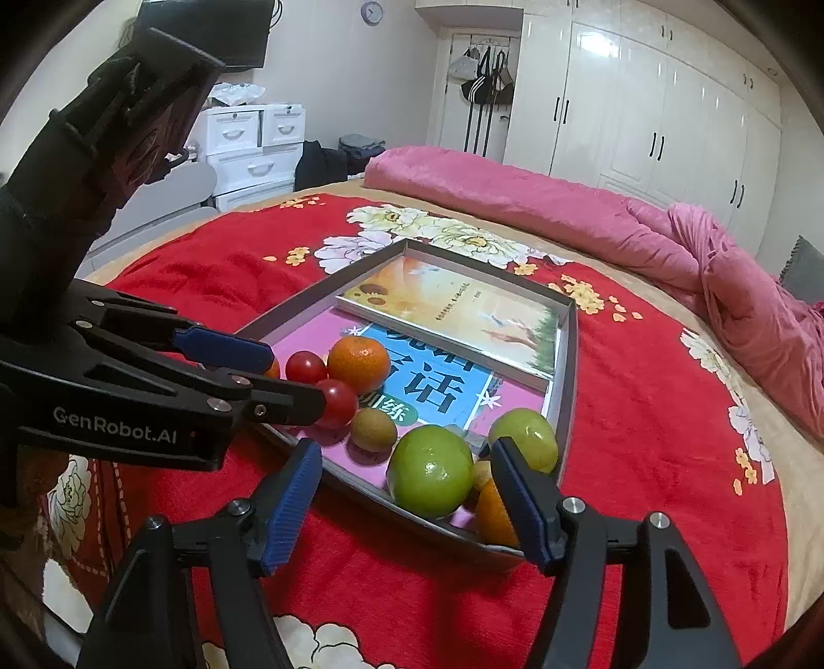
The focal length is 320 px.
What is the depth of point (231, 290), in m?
0.306
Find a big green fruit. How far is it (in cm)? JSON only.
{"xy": [430, 465], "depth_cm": 13.6}
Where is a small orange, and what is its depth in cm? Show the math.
Pixel: (359, 361)
Opposite edges: (332, 346), (385, 379)
Size in pixels = sqrt((385 - 332)^2 + (379 - 346)^2) = 62 px
Actual size: about 4.1 cm
Distance from the camera = focal length * actual size / size in pixels = 320 * 4.1 / 62 = 21.2 cm
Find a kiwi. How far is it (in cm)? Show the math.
Pixel: (373, 430)
Opposite edges: (364, 450), (383, 412)
Size in pixels = sqrt((383 - 364)^2 + (450 - 412)^2) = 42 px
Actual size: about 2.4 cm
Distance from the camera = focal length * actual size / size in pixels = 320 * 2.4 / 42 = 18.3 cm
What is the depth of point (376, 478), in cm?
16.6
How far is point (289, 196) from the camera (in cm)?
65.3
